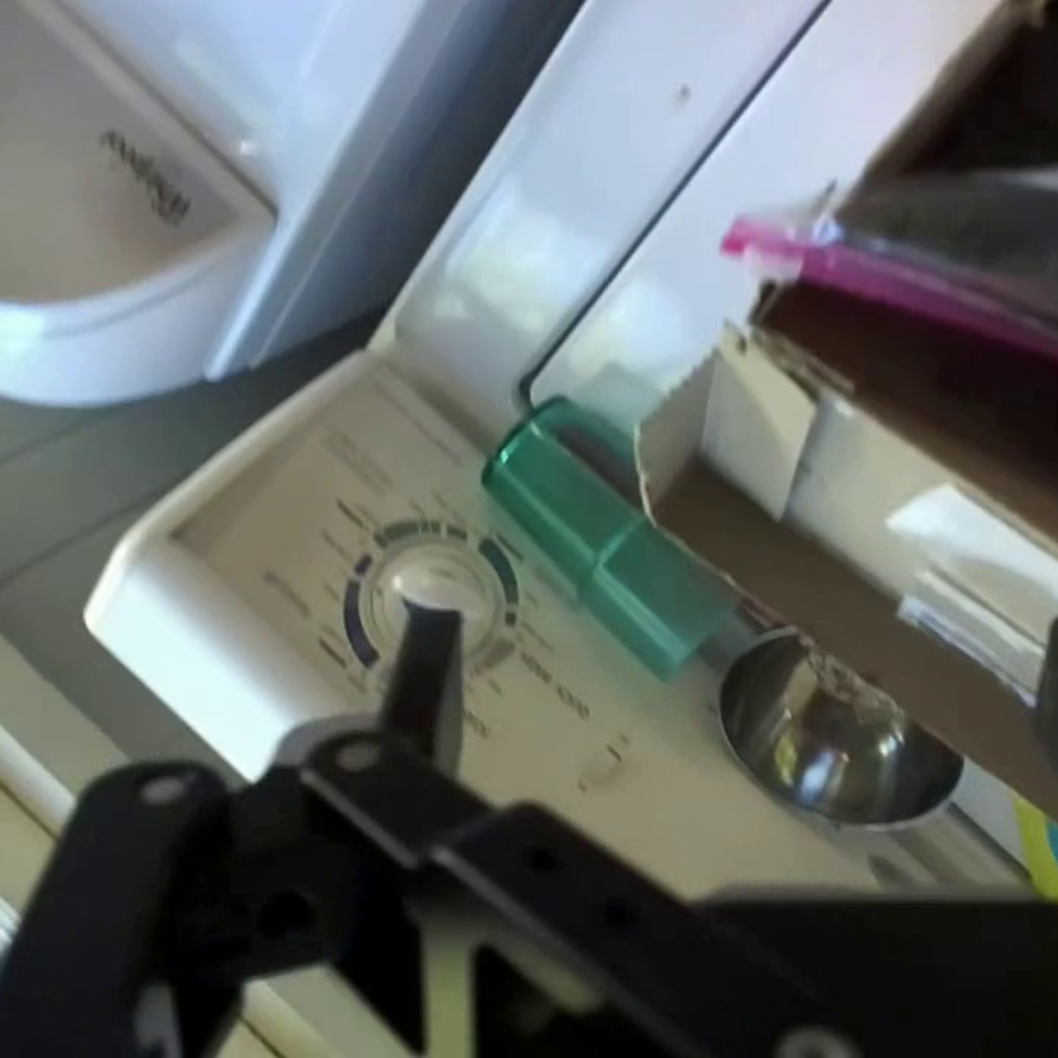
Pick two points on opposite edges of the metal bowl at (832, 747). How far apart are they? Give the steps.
Physical size: about 11.6 cm
Edges: (726, 674), (930, 810)
Size in the image = sqrt((930 - 726)^2 + (810 - 674)^2) = 245 px
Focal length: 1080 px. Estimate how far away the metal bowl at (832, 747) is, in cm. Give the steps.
Depth = focal length * physical size / size in the image = 1080 * 11.6 / 245 = 51.1 cm
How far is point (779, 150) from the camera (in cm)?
47.5
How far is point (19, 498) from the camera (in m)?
0.82
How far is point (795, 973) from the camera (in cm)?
8.1
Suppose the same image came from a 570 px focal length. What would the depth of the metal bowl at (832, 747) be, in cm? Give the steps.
Depth = focal length * physical size / size in the image = 570 * 11.6 / 245 = 27.0 cm
